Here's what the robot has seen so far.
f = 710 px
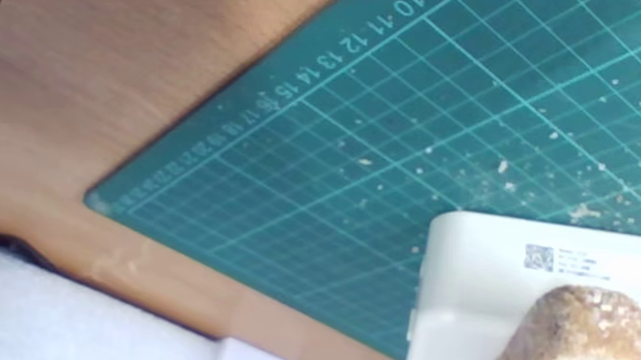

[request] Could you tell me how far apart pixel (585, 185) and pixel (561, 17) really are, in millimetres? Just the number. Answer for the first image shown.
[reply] 98
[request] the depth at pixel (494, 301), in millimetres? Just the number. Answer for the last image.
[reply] 330
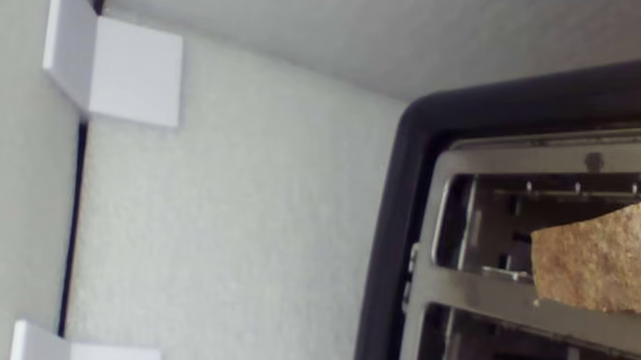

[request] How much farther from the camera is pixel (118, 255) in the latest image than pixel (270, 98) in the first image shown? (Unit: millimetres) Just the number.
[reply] 118
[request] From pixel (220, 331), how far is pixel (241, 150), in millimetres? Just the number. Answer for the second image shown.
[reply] 127
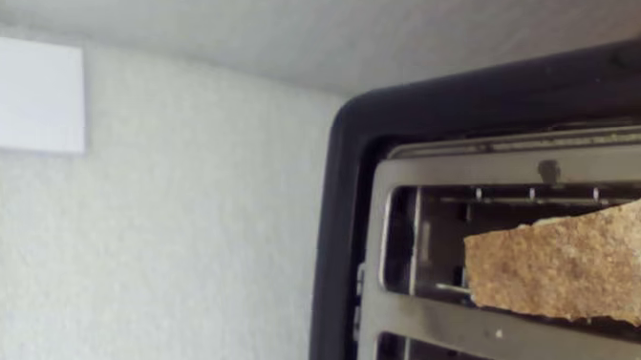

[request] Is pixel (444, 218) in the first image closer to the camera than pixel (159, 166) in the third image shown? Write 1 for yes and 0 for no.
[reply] 1
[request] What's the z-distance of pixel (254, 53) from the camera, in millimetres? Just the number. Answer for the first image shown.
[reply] 297
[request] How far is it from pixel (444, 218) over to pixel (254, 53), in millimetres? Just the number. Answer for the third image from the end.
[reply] 129
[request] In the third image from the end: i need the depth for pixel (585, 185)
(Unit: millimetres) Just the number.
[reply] 315
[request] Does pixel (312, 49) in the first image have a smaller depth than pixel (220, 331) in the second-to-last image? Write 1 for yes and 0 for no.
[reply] 1
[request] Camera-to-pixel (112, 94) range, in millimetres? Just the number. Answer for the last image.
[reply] 439
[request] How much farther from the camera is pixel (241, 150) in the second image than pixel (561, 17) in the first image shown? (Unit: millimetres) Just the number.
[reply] 253
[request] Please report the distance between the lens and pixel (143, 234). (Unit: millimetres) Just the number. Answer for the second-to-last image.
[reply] 444
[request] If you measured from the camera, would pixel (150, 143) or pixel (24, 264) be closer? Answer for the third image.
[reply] pixel (24, 264)
